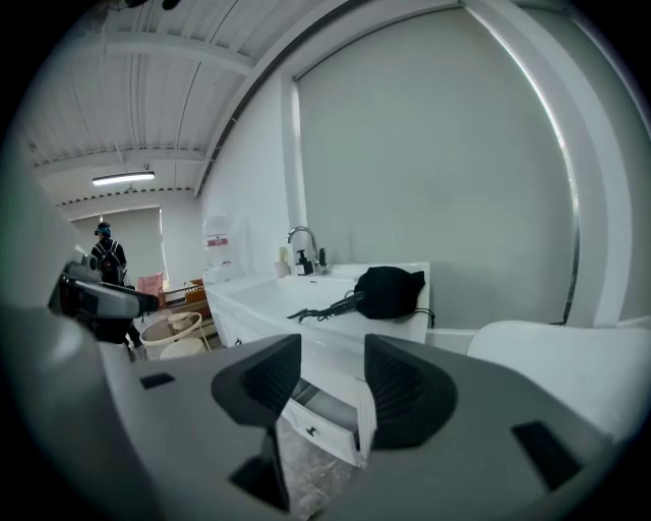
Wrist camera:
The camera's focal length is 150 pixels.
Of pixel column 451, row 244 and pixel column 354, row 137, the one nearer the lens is pixel column 451, row 244.
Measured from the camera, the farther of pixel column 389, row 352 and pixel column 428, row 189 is pixel column 428, row 189.
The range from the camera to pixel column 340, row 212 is 35 inches.
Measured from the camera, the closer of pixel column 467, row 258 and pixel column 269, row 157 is pixel column 467, row 258.
